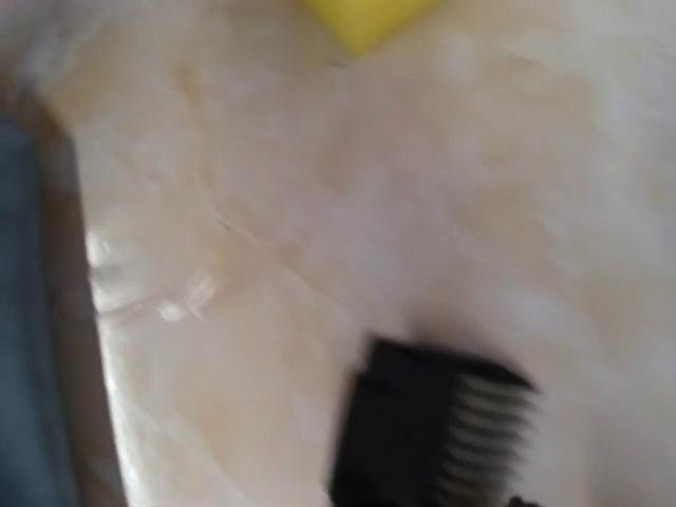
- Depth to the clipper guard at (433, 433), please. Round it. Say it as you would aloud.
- Thirteen centimetres.
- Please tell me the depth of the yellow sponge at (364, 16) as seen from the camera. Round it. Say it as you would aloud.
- Fourteen centimetres.
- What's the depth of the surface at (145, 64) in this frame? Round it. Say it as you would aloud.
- Sixteen centimetres.
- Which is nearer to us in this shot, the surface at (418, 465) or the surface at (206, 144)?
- The surface at (418, 465).
